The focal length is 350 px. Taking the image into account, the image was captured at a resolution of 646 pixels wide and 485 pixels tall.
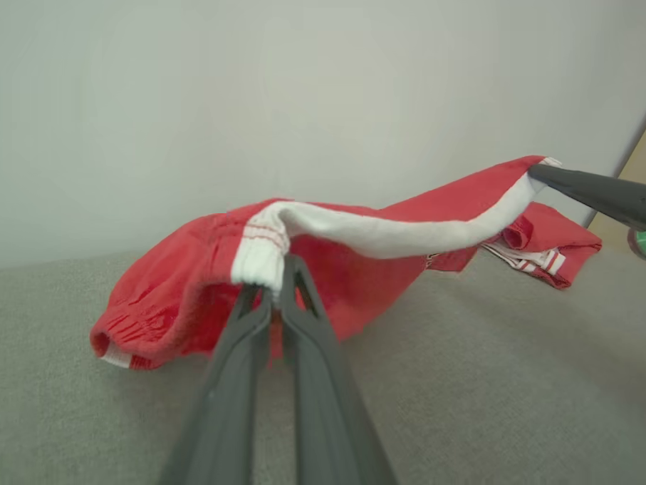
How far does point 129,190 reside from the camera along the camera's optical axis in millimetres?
403

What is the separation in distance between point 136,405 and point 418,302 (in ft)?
0.828

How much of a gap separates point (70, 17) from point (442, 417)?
0.467 m

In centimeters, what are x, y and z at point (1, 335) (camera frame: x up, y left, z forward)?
(-6.5, 21.8, 20.3)

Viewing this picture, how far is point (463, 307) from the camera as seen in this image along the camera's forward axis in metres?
0.356

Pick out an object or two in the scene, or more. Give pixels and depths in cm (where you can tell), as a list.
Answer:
- pale wall (101,91): 33.8 cm
- gathered leg hem (122,341)

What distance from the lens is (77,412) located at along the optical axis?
0.173 metres

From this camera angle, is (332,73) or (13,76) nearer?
(13,76)

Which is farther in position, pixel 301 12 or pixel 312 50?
pixel 312 50

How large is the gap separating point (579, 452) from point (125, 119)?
1.623ft

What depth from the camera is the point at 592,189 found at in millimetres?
232

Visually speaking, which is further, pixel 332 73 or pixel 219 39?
pixel 332 73

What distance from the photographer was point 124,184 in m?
0.397

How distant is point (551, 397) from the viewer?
0.281m

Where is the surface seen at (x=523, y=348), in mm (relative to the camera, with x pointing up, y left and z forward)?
(-90, -169, 323)

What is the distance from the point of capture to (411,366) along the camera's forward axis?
0.268 meters

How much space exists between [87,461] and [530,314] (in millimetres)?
390

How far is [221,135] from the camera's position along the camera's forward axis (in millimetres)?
446
